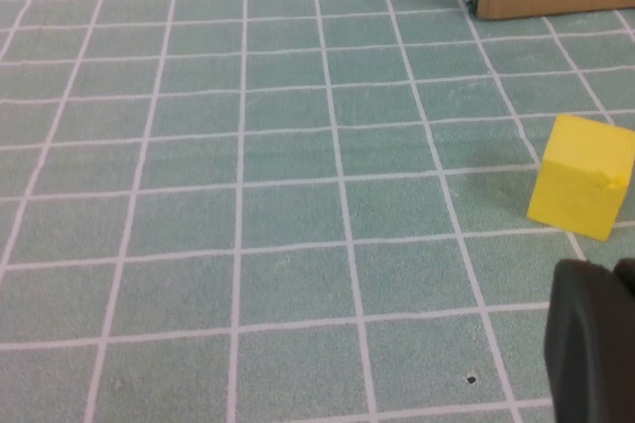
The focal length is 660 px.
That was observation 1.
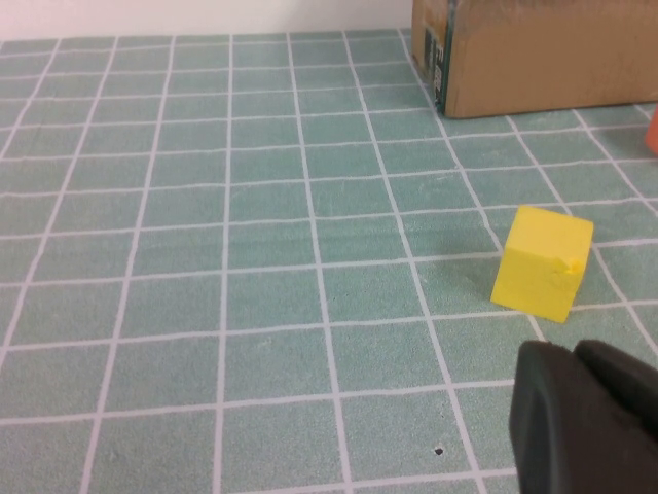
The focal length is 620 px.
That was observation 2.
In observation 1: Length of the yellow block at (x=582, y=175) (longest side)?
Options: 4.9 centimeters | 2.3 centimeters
4.9 centimeters
